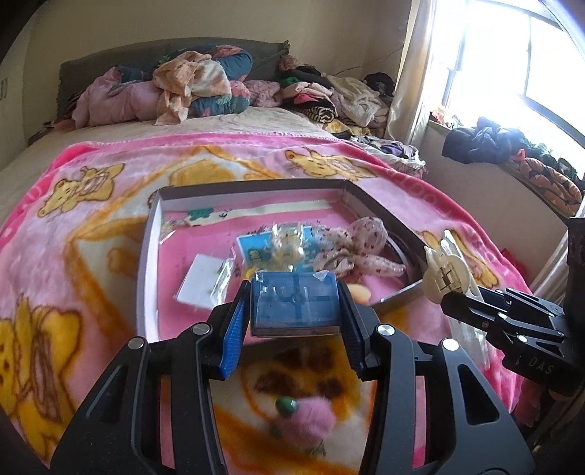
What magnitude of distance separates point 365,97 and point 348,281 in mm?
1748

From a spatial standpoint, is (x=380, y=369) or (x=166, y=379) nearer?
(x=380, y=369)

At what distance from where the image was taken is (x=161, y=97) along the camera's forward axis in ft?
2.642

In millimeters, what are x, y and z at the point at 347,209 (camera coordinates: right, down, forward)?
(92, -39, 364)

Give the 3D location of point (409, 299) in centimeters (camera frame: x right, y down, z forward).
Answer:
(12.5, 7.1, 21.0)

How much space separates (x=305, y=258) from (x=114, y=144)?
647 mm

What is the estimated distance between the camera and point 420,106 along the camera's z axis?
136.2 cm

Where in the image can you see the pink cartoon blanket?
[73,255]

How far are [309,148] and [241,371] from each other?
579 millimetres

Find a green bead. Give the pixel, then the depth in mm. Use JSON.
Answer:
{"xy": [285, 405], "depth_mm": 115}

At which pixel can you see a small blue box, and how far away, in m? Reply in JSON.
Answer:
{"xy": [294, 303], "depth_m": 0.099}

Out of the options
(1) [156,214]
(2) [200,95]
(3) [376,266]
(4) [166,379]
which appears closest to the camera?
(4) [166,379]

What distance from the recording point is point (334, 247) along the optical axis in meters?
0.242

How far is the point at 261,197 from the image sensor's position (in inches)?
12.81

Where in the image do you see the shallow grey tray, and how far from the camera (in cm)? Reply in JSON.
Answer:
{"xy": [146, 248], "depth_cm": 17.9}

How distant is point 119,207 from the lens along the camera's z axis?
0.266m

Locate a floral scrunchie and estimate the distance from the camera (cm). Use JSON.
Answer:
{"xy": [354, 248], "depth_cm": 24.1}

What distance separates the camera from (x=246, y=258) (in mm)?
235

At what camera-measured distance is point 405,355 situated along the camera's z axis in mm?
61

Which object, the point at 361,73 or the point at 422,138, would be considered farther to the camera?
the point at 361,73

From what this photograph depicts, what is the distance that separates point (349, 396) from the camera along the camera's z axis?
0.451 feet

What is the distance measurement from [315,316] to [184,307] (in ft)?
0.435
